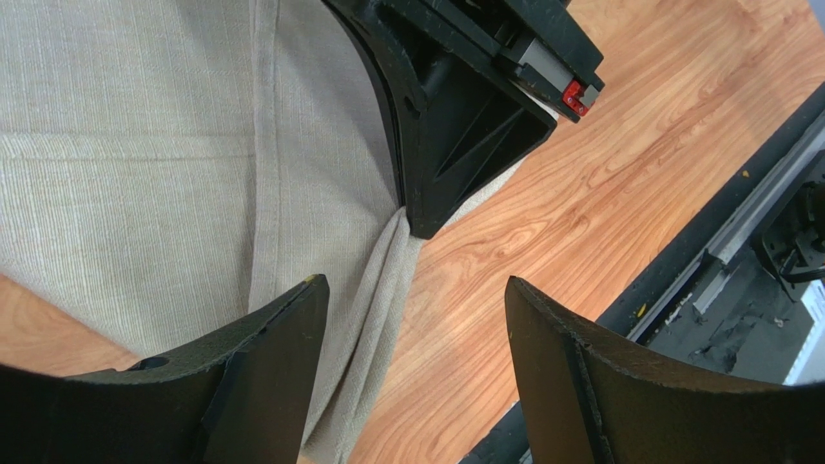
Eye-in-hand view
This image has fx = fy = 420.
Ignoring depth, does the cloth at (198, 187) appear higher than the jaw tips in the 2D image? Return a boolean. True.
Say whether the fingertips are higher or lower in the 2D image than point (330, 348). Higher.
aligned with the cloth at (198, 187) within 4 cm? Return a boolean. False
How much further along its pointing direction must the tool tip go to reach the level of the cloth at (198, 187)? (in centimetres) About 4.9 cm.
